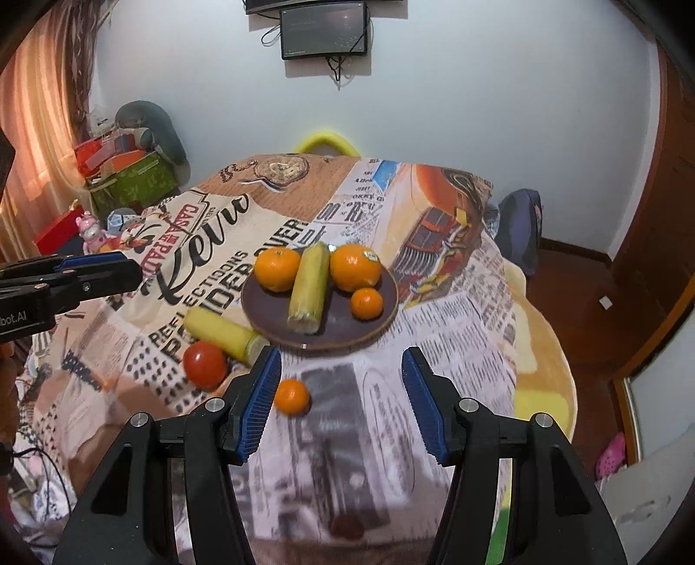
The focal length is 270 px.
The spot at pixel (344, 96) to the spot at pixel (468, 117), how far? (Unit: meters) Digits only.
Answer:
0.61
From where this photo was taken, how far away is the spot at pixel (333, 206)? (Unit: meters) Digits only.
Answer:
0.51
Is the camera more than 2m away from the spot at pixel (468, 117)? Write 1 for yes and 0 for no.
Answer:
0
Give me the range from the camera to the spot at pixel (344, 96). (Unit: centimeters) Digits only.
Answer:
105
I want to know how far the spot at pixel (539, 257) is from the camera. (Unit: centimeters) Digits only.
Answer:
132
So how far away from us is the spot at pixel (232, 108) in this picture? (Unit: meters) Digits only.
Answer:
1.13
